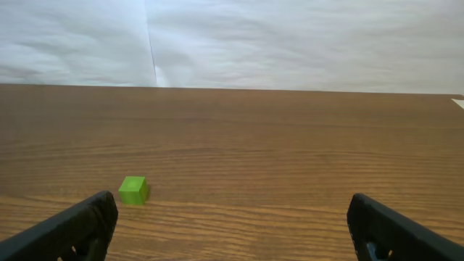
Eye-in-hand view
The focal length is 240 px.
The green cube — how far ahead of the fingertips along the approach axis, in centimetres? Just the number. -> 15.3
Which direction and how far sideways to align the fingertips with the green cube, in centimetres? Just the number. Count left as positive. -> 12.4
